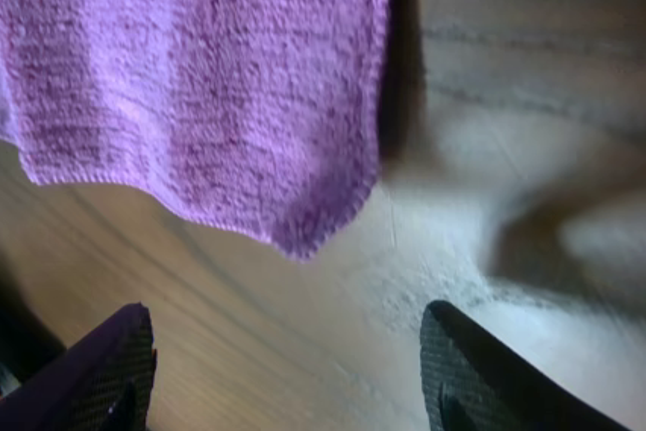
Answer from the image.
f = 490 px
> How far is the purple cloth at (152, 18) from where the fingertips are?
9.1 centimeters
